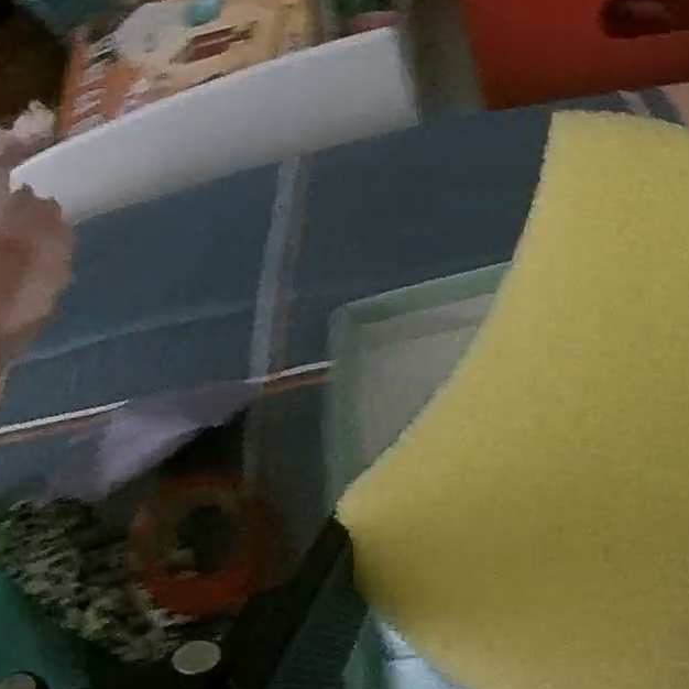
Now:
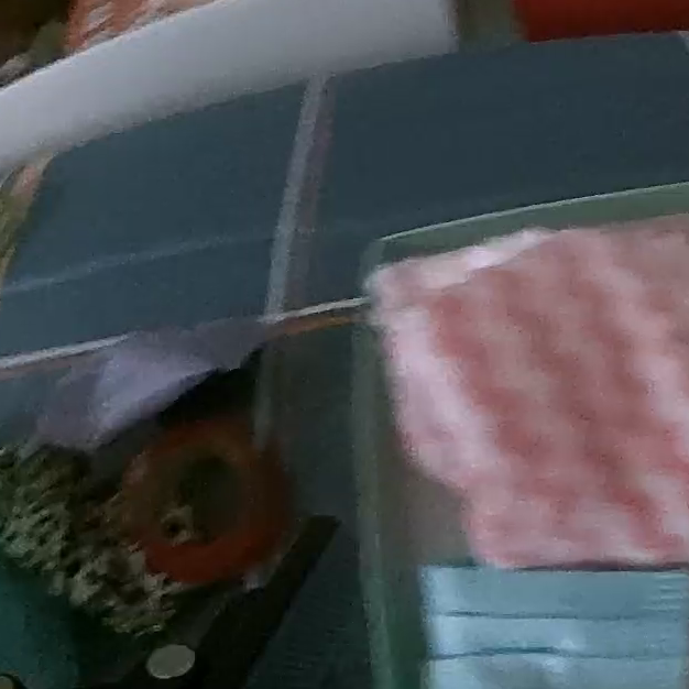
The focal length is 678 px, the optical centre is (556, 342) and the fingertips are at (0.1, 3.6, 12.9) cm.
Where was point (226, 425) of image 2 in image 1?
[218, 476]
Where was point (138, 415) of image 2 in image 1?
[139, 469]
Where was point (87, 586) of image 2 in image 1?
[97, 620]
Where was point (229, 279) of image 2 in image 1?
[216, 346]
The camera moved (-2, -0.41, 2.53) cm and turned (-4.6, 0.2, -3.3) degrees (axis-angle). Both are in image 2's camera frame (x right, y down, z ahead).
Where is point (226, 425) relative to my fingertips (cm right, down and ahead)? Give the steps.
Same point in image 1: (218, 476)
Lens distortion: too large to triangulate
Estimated depth ≈ 22.4 cm
Right of the camera ≈ -12.0 cm
Down from the camera ≈ 3.0 cm
From the fingertips = (right, down, depth) − fingertips = (-12.0, 3.0, 22.4) − (0.1, 3.6, 12.9) = (-12.1, -0.6, 9.5) cm
Would closing now pinch that exact spot? no
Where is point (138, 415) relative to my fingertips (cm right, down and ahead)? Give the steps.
Same point in image 1: (139, 469)
Lens distortion: too large to triangulate
Estimated depth ≈ 20.3 cm
Right of the camera ≈ -14.6 cm
Down from the camera ≈ 2.5 cm
From the fingertips = (right, down, depth) − fingertips = (-14.6, 2.5, 20.3) − (0.1, 3.6, 12.9) = (-14.7, -1.1, 7.4) cm
Would closing now pinch that exact spot? no
